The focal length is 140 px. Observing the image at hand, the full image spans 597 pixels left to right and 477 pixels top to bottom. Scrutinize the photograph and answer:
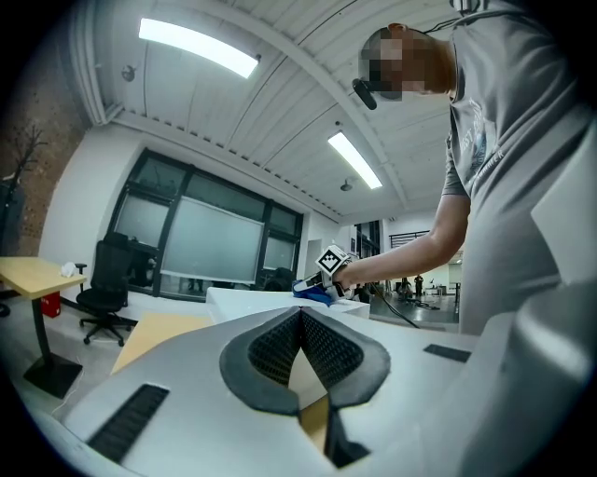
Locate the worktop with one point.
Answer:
(158,331)

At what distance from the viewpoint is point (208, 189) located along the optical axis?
2465 mm

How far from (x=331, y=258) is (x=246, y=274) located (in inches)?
108.68

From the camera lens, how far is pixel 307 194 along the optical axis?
3531mm

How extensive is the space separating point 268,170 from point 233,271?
2.21 m

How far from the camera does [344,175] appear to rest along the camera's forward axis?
2639 mm

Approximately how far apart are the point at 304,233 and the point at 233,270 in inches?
77.05

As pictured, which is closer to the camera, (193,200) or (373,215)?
(193,200)

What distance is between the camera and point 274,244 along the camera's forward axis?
3313mm

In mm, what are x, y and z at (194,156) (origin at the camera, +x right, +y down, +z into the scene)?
(-1888, -1473, 1904)

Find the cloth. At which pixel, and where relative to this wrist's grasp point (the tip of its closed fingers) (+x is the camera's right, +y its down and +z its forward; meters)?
[312, 296], offset (0.030, 0.143, 0.349)

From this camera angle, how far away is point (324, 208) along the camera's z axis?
157.61 inches

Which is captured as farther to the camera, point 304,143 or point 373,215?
point 373,215

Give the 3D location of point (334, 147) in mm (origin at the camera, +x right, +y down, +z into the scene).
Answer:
(412, -1167, 1573)

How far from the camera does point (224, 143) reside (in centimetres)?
203.4

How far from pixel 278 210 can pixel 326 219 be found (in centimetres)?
149.8

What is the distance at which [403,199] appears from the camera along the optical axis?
2.76 meters

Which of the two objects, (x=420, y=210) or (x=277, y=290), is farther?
(x=420, y=210)

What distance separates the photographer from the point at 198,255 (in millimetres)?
2189

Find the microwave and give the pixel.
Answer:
[251,301]
